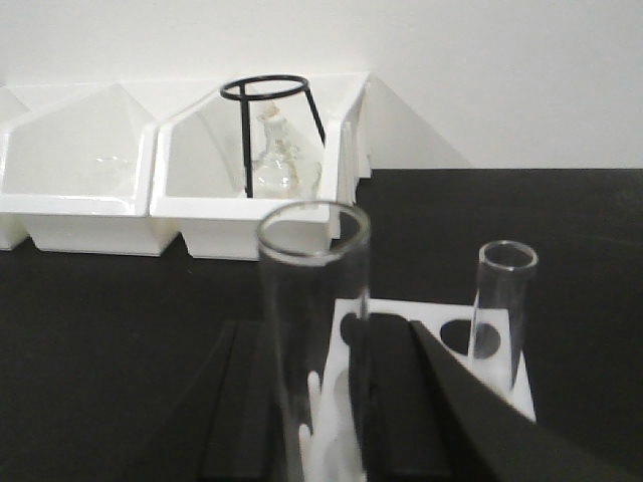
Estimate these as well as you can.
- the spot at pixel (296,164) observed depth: 483 millimetres
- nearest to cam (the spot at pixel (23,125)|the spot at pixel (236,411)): The spot at pixel (236,411)
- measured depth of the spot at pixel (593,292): 359 millimetres
